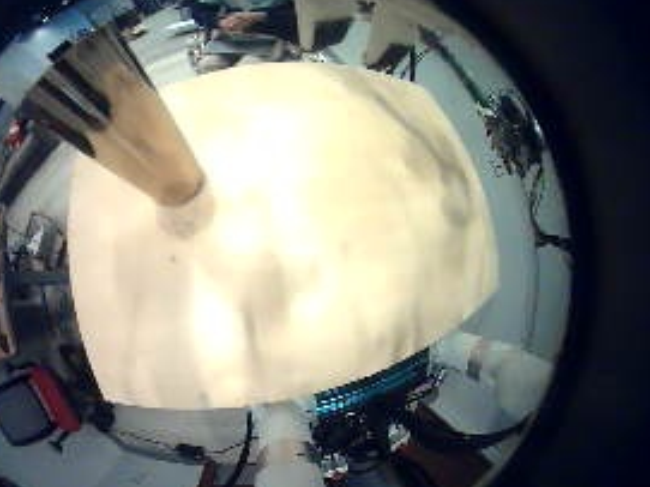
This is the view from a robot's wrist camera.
Prompt: What distance is pixel x=128, y=389 from the camera at? No need to be exact.
Response: 126 millimeters

Prompt: What depth does the camera see pixel x=267, y=327 at? No need to be exact.
Response: 256 millimeters

Prompt: Which of these two is further from the camera: pixel x=253, y=361, pixel x=154, y=195?
Response: Pixel x=253, y=361

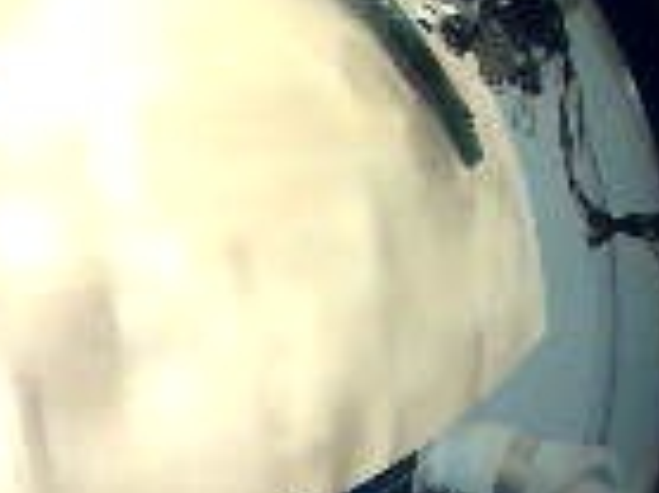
Prompt: What distance is pixel x=54, y=348 from the camera at? No need to be exact.
Response: 187 millimeters

Prompt: What depth does the camera see pixel x=154, y=282 at? No need to be exact.
Response: 244 millimeters

Prompt: Which of these two is further from the camera: pixel x=82, y=301, pixel x=135, y=21?
Response: Pixel x=135, y=21

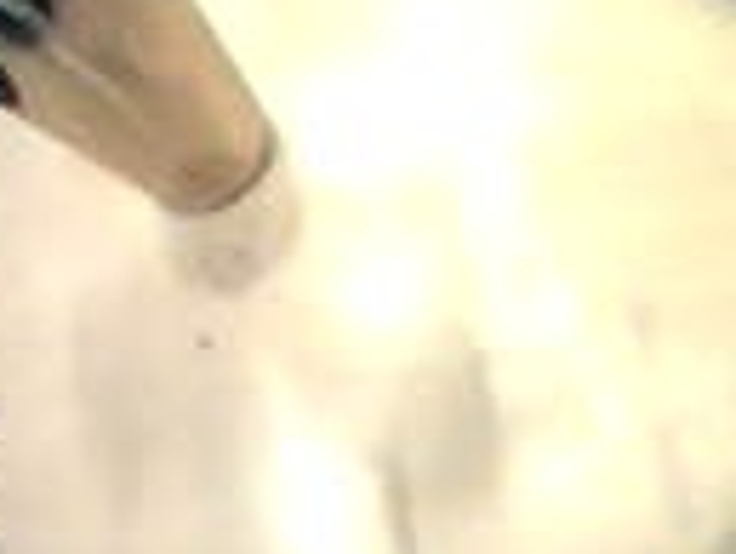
Prompt: What distance is pixel x=2, y=391 from the camera at? No need to be exact.
Response: 304 millimeters

Prompt: What depth does the camera see pixel x=54, y=351 at? No need to be exact.
Response: 304 millimeters

Prompt: Which of these two is further from the camera: pixel x=716, y=539, pixel x=601, y=19?
Response: Pixel x=601, y=19

